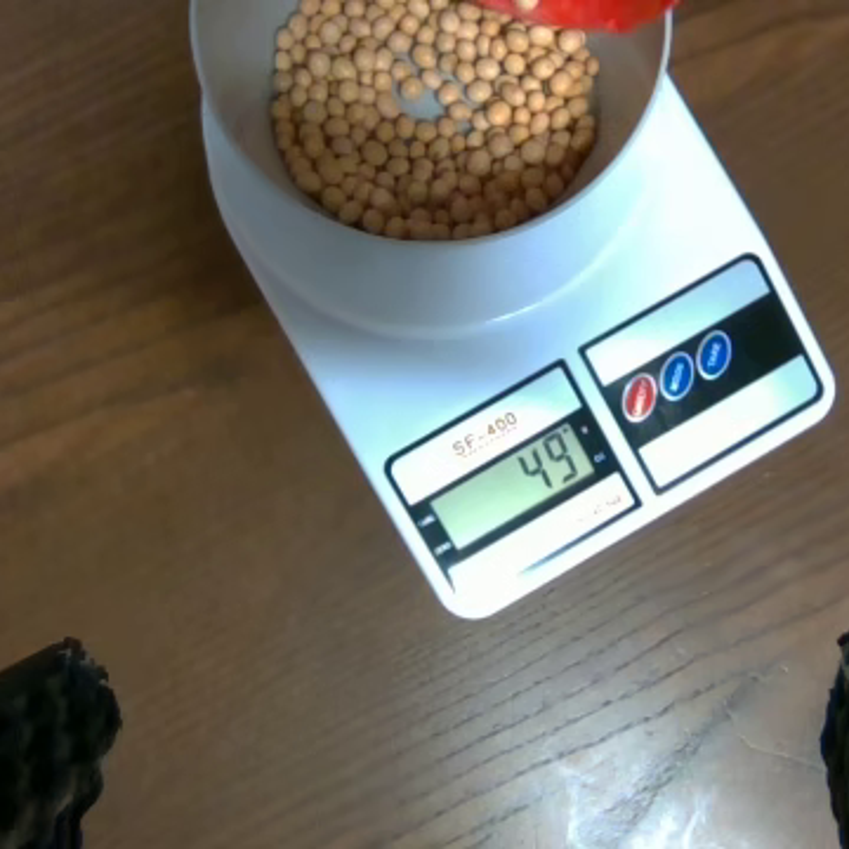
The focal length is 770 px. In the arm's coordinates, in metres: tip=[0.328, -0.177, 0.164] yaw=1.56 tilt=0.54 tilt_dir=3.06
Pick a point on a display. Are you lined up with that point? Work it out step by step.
Display: at (524, 479)
Where the gripper would land: (447, 571)
Error right in the picture ≈ 0.025 m
Error up in the picture ≈ 0.030 m
Picture right, in the arm's axes = (cos(yaw), sin(yaw)) = (cos(1.56), sin(1.56)) = (0.011, 1.000)
Picture up, in the arm's axes = (-sin(yaw), cos(yaw)) = (-1.000, 0.011)
Move = error right × picture right + error up × picture up = 0.025 × (0.011, 1.000) + 0.030 × (-1.000, 0.011) = (-0.030, 0.025) m
Goal = tip + move = (0.328, -0.177) + (-0.030, 0.025) = (0.298, -0.152) m
Distance to move = √((-0.030)² + 0.025²) = 0.039 m
Lined up (within 0.02 m)? 0.039 ≥ 0.02, so no
